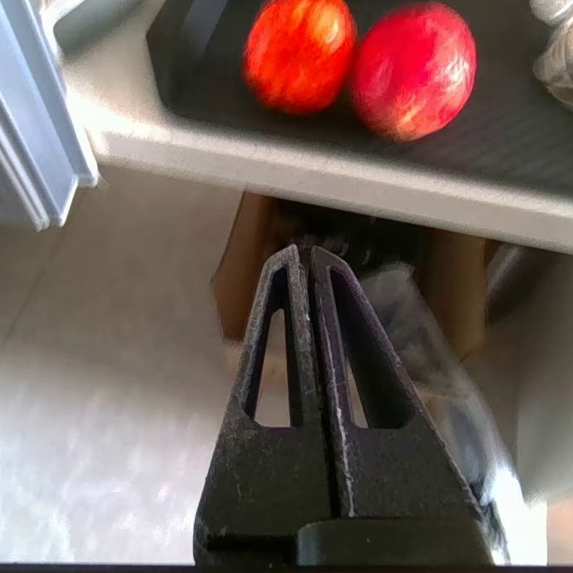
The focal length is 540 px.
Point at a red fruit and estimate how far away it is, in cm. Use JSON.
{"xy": [414, 65], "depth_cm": 37.9}
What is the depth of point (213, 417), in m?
1.161
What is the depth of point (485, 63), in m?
0.457
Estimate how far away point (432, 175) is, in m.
0.390
